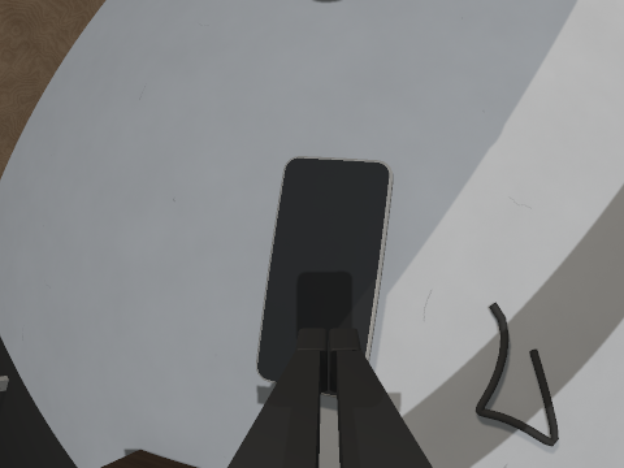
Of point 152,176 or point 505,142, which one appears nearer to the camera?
point 505,142

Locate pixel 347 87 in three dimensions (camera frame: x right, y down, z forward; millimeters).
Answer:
(25, -105, 253)

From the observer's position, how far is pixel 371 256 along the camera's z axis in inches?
8.85

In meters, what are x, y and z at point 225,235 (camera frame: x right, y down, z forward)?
(-0.063, 0.001, 0.267)

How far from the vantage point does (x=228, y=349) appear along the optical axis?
0.256m

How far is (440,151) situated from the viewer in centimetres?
22.8

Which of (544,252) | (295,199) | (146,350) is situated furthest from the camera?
(146,350)

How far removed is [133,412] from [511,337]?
0.304 m

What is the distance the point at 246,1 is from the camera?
297 millimetres

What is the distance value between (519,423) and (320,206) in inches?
7.43

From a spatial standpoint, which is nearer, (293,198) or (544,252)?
(544,252)

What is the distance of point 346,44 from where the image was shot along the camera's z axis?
0.259 metres

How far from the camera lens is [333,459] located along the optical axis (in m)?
0.222

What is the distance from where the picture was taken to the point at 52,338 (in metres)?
0.322

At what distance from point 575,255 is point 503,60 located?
14.2cm

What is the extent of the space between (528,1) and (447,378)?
28.4 cm

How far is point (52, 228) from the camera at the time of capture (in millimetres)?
340

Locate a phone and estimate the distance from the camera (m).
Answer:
[324,255], 0.234 m
